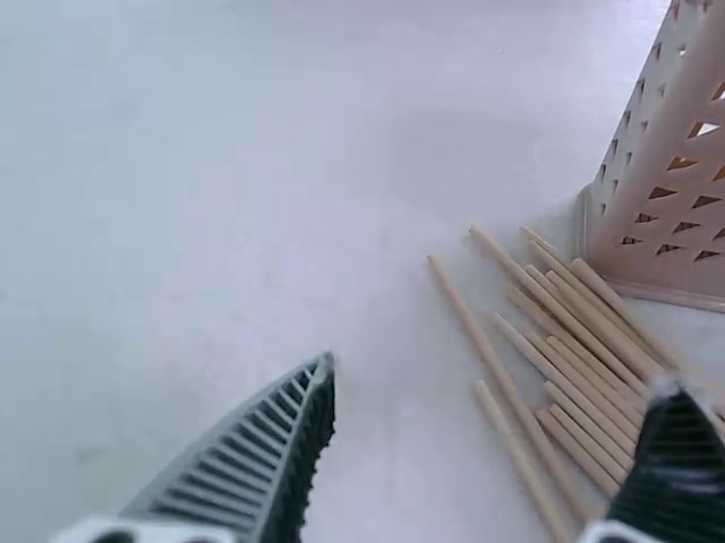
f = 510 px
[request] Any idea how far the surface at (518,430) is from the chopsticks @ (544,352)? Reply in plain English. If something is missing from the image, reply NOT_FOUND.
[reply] Straight line: 3.5 centimetres.
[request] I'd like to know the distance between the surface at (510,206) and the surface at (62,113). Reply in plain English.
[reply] Best guess: 25.3 centimetres.
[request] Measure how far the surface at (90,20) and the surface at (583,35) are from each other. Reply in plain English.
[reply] Just about 31.4 centimetres.
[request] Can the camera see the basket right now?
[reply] Yes
